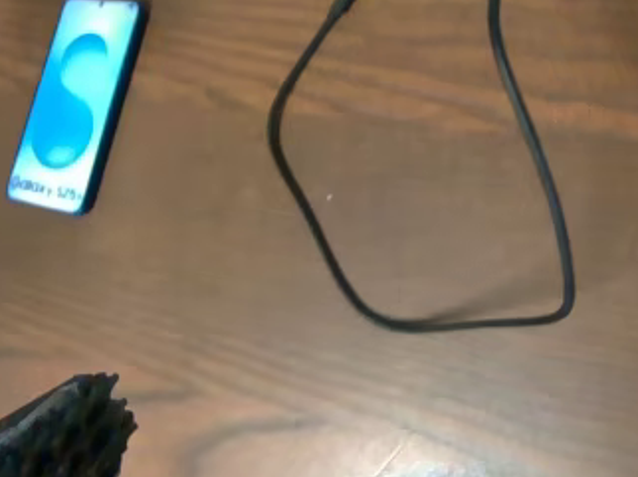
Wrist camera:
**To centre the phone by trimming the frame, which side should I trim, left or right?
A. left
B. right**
B

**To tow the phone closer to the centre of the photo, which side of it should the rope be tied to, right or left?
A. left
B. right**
B

